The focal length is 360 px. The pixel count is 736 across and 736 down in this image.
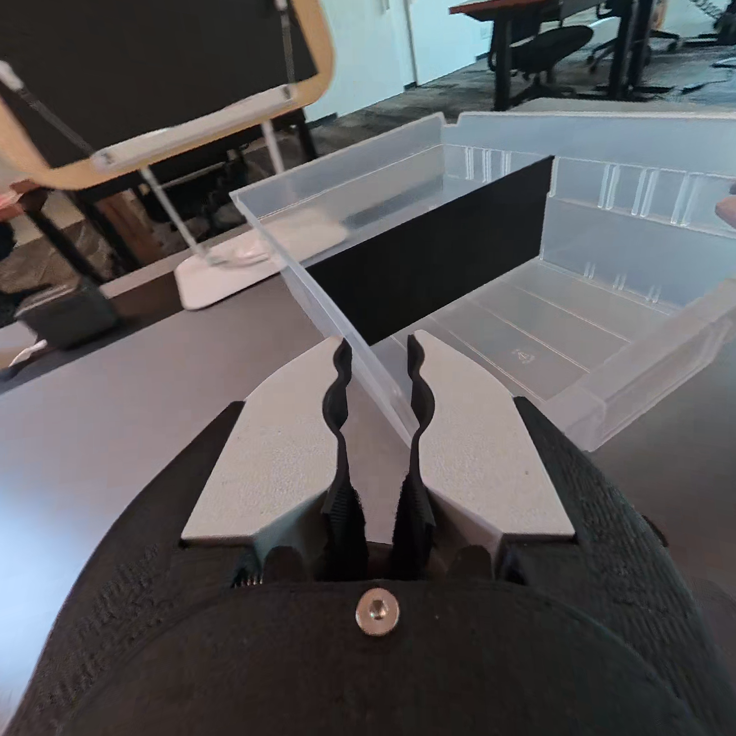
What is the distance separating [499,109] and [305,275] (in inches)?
107.20

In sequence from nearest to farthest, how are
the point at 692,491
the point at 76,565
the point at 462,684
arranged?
the point at 462,684 < the point at 692,491 < the point at 76,565

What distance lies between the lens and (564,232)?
0.881ft

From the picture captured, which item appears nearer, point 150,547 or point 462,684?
point 462,684

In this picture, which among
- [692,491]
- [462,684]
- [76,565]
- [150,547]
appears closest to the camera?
[462,684]

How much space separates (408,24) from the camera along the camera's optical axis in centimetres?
400.3

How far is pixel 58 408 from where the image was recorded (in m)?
0.372

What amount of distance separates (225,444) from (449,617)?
0.057 m

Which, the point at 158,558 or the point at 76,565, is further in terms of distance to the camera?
the point at 76,565

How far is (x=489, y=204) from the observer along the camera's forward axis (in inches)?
9.56

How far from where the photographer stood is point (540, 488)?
70mm

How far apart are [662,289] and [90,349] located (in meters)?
0.556

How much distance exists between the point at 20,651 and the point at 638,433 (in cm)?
37.5

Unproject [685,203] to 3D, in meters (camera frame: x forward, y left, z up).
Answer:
(0.196, -0.180, 0.093)

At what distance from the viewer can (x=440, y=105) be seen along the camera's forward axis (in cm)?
354.7

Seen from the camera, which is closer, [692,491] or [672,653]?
[672,653]

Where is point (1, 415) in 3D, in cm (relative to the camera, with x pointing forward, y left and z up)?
(38.9, 37.5, -4.8)

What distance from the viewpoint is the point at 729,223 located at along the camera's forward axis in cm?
16.7

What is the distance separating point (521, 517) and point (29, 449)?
431mm

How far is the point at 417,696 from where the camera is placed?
43 mm

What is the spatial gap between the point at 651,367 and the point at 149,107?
0.462 meters

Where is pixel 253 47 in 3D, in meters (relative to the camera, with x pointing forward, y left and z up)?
(0.369, 0.114, 0.327)

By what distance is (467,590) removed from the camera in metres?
0.052
